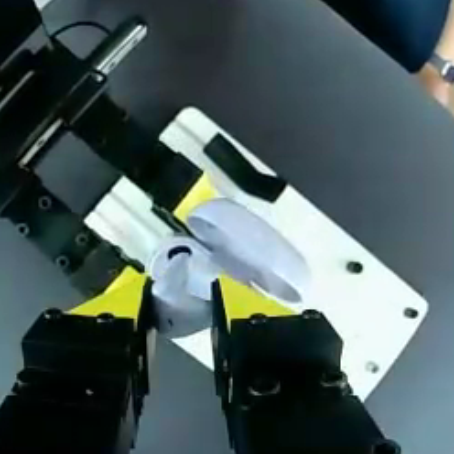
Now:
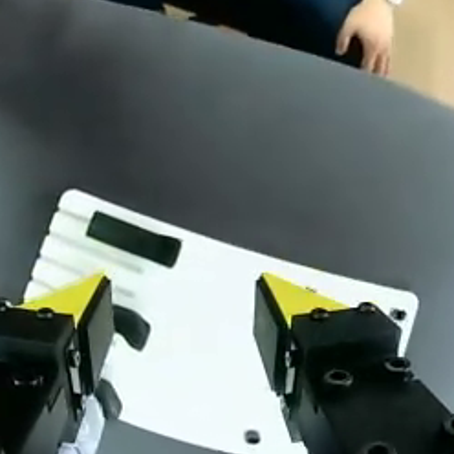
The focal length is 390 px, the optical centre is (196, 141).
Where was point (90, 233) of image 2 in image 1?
[206, 150]
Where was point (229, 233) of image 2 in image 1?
[312, 192]
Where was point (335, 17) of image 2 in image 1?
[413, 56]
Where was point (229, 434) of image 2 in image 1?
hidden
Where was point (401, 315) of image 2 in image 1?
[413, 314]
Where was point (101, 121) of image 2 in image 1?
[233, 60]
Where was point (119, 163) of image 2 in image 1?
[239, 101]
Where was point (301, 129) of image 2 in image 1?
[388, 132]
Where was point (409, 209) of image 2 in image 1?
[443, 231]
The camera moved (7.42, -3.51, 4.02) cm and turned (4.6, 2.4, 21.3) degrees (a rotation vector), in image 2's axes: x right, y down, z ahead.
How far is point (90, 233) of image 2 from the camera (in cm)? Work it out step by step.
Match in image 1: (206, 150)
Lens distortion: too large to triangulate
Depth: about 25.9 cm
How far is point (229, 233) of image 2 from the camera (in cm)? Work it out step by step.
Match in image 1: (312, 192)
Lens distortion: too large to triangulate
Depth: about 28.6 cm
